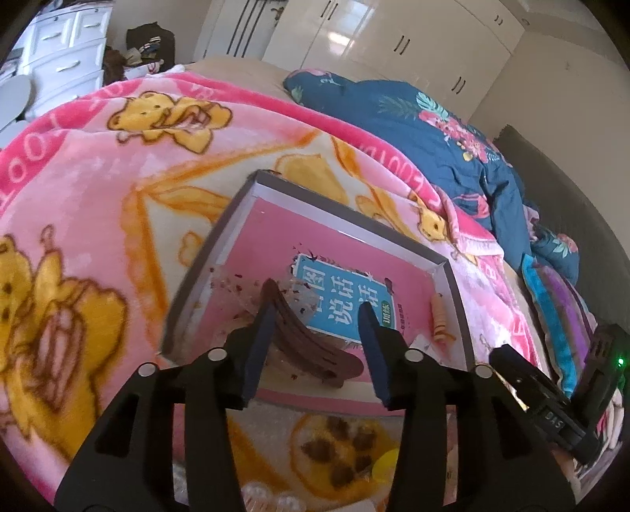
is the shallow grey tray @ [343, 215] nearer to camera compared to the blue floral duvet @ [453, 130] yes
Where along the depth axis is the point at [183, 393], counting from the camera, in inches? 2.4 inches
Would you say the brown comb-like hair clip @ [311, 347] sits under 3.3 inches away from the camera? no
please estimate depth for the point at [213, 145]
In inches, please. 12.7 inches
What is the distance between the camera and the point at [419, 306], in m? 0.292 meters
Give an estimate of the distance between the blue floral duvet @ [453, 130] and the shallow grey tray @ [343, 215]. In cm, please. 45.2 centimeters
